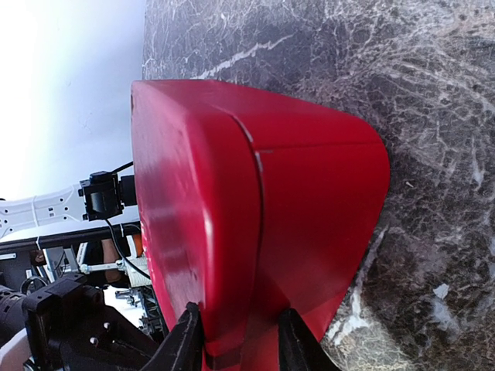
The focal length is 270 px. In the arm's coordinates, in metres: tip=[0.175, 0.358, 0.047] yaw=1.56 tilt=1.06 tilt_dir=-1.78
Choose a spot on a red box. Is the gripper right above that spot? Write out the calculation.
Red box: pixel (255, 193)
Going straight down, the gripper lands at: (327, 281)
Offset right in the picture ≈ 0.025 m (measured parallel to the ground, though from here the point appears left of the landing spot)
Offset up in the picture ≈ 0.060 m
Picture right, in the arm's axes = (cos(yaw), sin(yaw)) = (cos(1.56), sin(1.56)) = (0.011, 1.000)
Picture up, in the arm's axes = (-sin(yaw), cos(yaw)) = (-1.000, 0.011)
Move = offset right * picture right + offset up * picture up = 0.025 * (0.011, 1.000) + 0.060 * (-1.000, 0.011) = (-0.060, 0.026) m
New position = tip + move = (0.175, 0.358) + (-0.060, 0.026) = (0.115, 0.384) m
Distance to move = sqrt((-0.060)^2 + 0.026^2) = 0.065 m
Lined up (within 0.02 m)? 0.065 >= 0.02, so no
